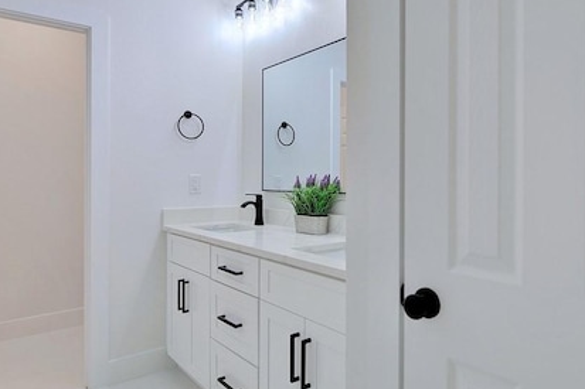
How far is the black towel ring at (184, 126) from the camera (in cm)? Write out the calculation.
Endpoints: (189, 110), (189, 141)
Physical size ≈ 18.3 cm
Apparent size = 141 − 110 = 31 px
Focal length ≈ 440 px
Distance from the camera = focal length × physical size / apparent size = 440 × 18.3 / 31 = 259.7 cm
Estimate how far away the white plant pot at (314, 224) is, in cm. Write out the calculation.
Endpoints: (294, 224), (328, 225)
Physical size ≈ 16.5 cm
Apparent size = √((328 − 294)² + (225 − 224)²) = 34 px
Distance from the camera = focal length × physical size / apparent size = 440 × 16.5 / 34 = 213.5 cm
